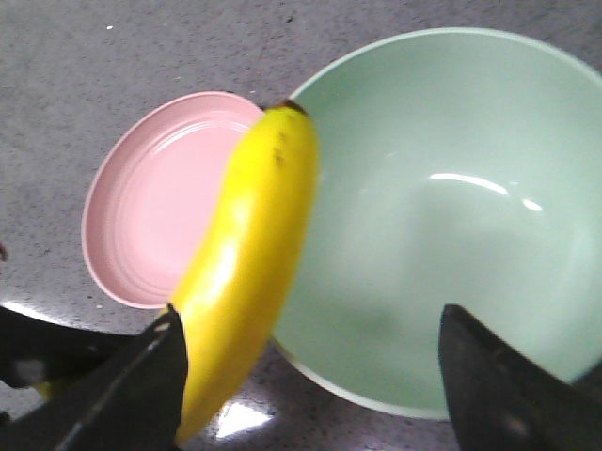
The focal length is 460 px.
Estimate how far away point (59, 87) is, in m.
0.584
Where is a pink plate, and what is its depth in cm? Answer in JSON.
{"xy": [151, 199], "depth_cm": 42.8}
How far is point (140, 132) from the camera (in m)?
0.443
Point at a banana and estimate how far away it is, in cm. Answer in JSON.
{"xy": [229, 295], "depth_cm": 17.7}
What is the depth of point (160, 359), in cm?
9.4
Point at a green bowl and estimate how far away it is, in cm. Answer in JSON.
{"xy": [461, 194], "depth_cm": 29.9}
